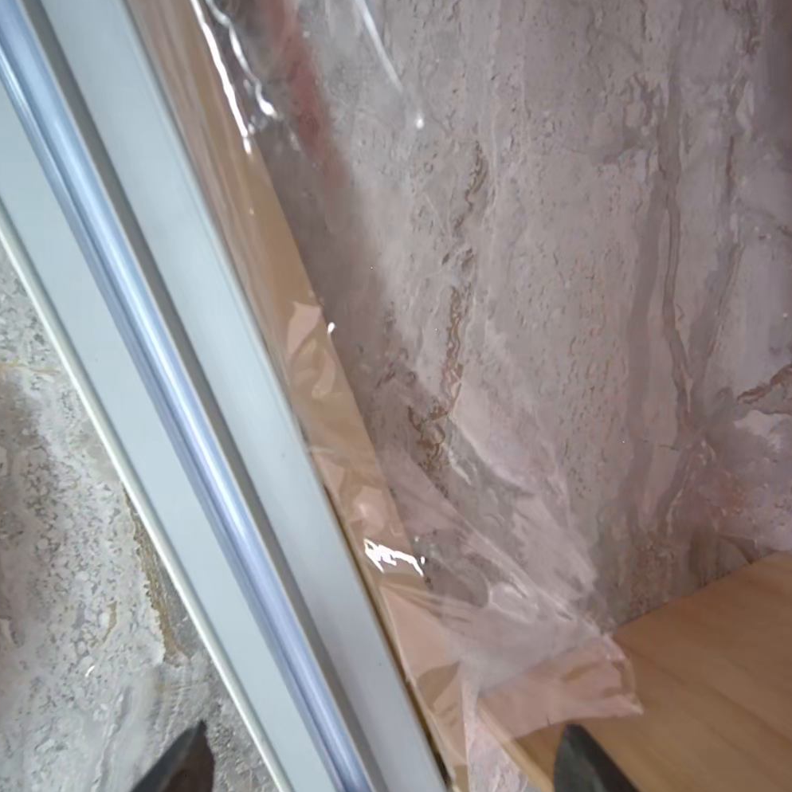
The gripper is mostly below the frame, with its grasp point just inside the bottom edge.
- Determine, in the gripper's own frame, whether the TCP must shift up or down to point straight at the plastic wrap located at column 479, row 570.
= down
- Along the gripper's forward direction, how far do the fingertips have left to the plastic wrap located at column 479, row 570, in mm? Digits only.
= 130
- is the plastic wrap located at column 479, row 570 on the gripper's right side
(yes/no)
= Yes.
